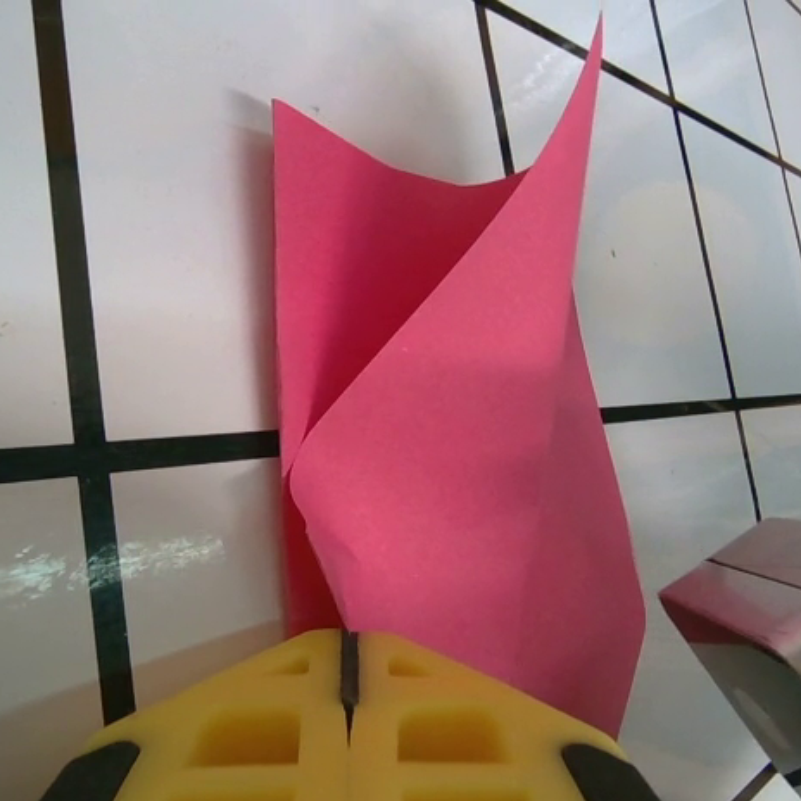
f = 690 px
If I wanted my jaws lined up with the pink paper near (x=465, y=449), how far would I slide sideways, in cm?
right 1.8cm
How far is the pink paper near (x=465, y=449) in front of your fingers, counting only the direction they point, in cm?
approx. 2.6cm
